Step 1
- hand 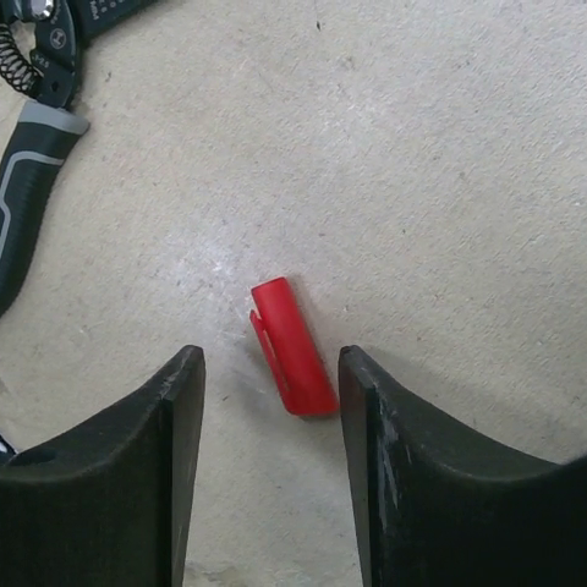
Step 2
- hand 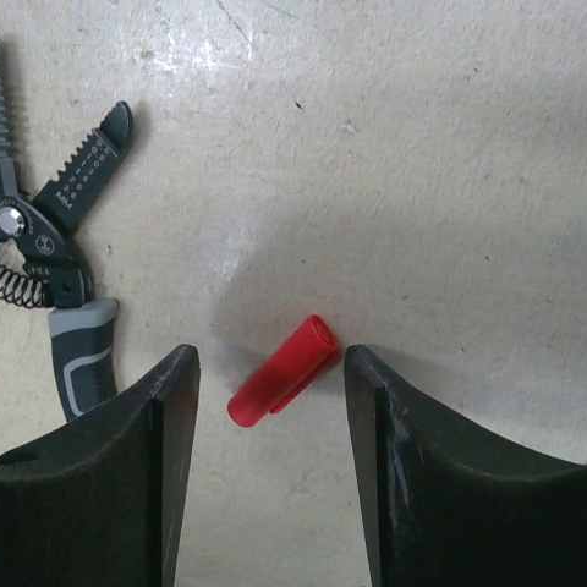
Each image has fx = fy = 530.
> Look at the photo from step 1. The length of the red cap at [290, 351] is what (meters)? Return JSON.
{"estimate_m": 0.042}
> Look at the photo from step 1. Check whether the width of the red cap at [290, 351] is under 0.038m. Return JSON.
{"estimate": true}
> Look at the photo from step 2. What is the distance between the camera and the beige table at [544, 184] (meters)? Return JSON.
{"estimate_m": 0.126}
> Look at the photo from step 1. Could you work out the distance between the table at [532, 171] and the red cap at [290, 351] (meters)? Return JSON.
{"estimate_m": 0.080}
